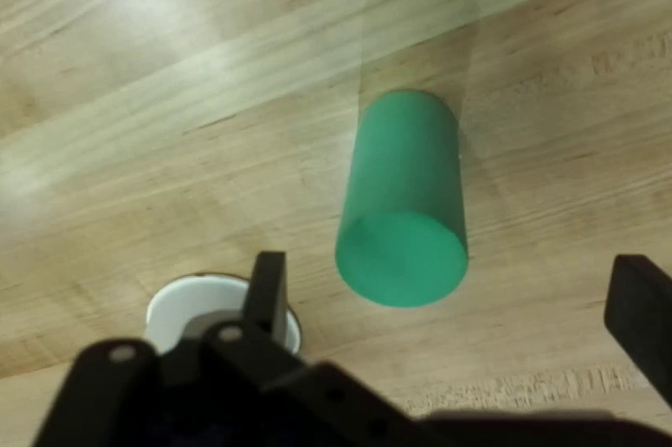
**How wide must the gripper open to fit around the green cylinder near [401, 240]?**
Something like 0.034 m.

